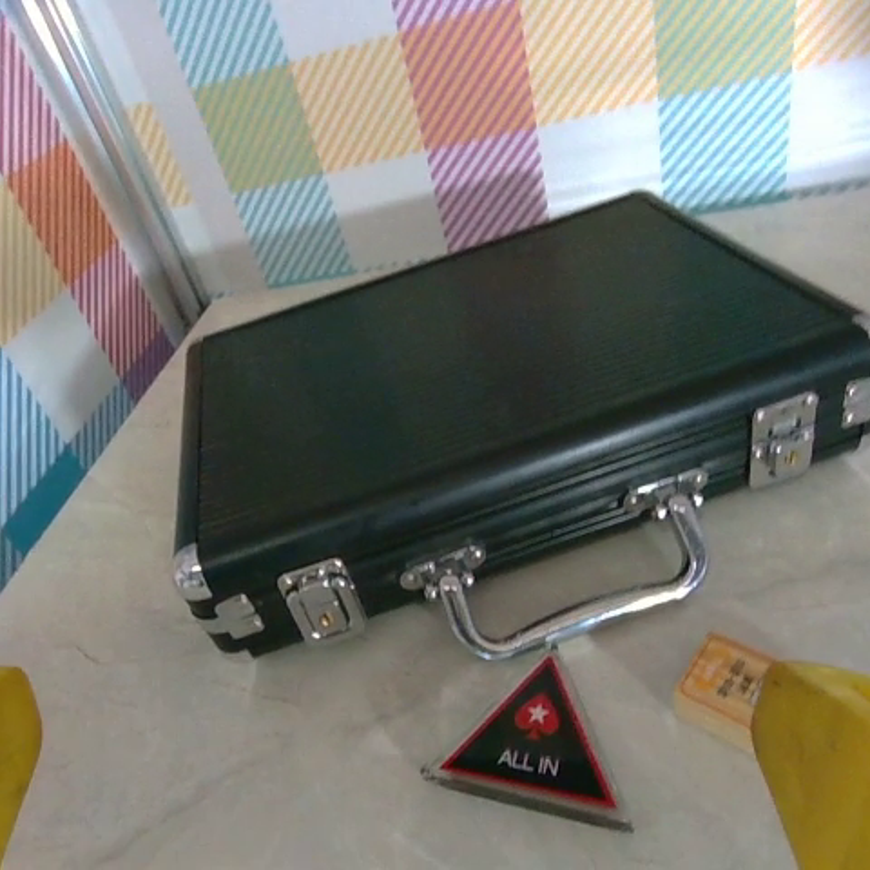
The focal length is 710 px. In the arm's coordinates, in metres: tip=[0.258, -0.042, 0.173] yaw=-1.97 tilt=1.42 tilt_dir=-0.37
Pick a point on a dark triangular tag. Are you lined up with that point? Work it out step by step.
Dark triangular tag: at (535, 747)
Spot straight below the gripper: below the picture
Error right in the picture ≈ 0.015 m
Error up in the picture ≈ 0.080 m
Picture right, in the arm's axes = (cos(yaw), sin(yaw)) = (cos(-1.97), sin(-1.97)) = (-0.389, -0.921)
Picture up, in the arm's axes = (-sin(yaw), cos(yaw)) = (0.921, -0.389)
Move = error right × picture right + error up × picture up = 0.015 × (-0.389, -0.921) + 0.080 × (0.921, -0.389) = (0.068, -0.045) m
Goal = tip + move = (0.258, -0.042) + (0.068, -0.045) = (0.326, -0.087) m
Length of the move = √(0.068² + (-0.045)²) = 0.082 m
Lined up (within 0.02 m)? 0.082 ≥ 0.02, so no
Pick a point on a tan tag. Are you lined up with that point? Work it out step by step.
Tan tag: at (725, 686)
Spot straight below the gripper: below the picture
Error right in the picture ≈ 0.080 m
Error up in the picture ≈ 0.086 m
Picture right, in the arm's axes = (cos(yaw), sin(yaw)) = (cos(-1.97), sin(-1.97)) = (-0.389, -0.921)
Picture up, in the arm's axes = (-sin(yaw), cos(yaw)) = (0.921, -0.389)
Move = error right × picture right + error up × picture up = 0.080 × (-0.389, -0.921) + 0.086 × (0.921, -0.389) = (0.048, -0.107) m
Goal = tip + move = (0.258, -0.042) + (0.048, -0.107) = (0.306, -0.149) m
Length of the move = √(0.048² + (-0.107)²) = 0.117 m
Lined up (within 0.02 m)? 0.117 ≥ 0.02, so no
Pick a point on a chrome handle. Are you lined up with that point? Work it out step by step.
Chrome handle: at (580, 589)
Spot straight below the gripper: below the picture
Error right in the picture ≈ 0.046 m
Error up in the picture ≈ 0.146 m
Picture right, in the arm's axes = (cos(yaw), sin(yaw)) = (cos(-1.97), sin(-1.97)) = (-0.389, -0.921)
Picture up, in the arm's axes = (-sin(yaw), cos(yaw)) = (0.921, -0.389)
Move = error right × picture right + error up × picture up = 0.046 × (-0.389, -0.921) + 0.146 × (0.921, -0.389) = (0.117, -0.099) m
Goal = tip + move = (0.258, -0.042) + (0.117, -0.099) = (0.375, -0.141) m
Length of the move = √(0.117² + (-0.099)²) = 0.153 m
Lined up (within 0.02 m)? 0.153 ≥ 0.02, so no
